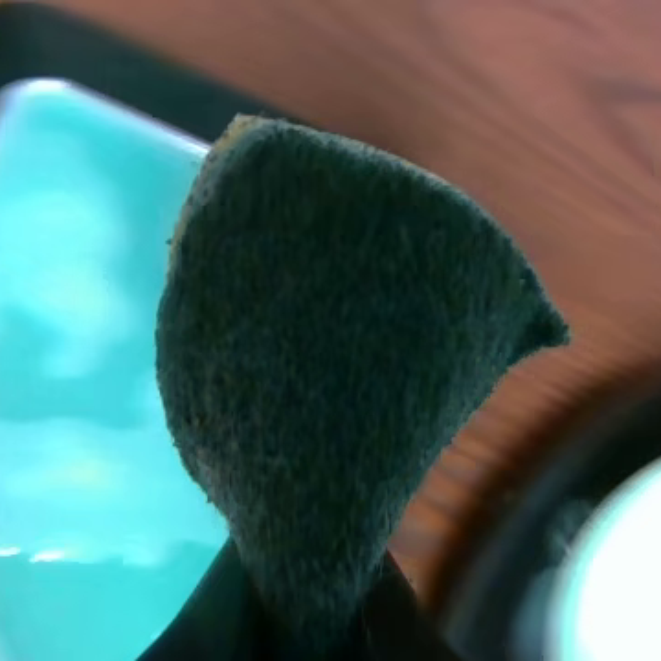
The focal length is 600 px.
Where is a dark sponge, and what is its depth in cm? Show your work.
Location: (355, 303)
Endpoints: (204, 489), (438, 178)
Apparent size = sqrt((438 - 204)^2 + (489 - 178)^2) = 389 px
Real size: about 4.9 cm
Distance = focal length * real size / apparent size = 600 * 4.9 / 389 = 7.6 cm
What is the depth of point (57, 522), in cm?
20.8
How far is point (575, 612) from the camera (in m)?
0.24
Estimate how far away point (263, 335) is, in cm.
7.2
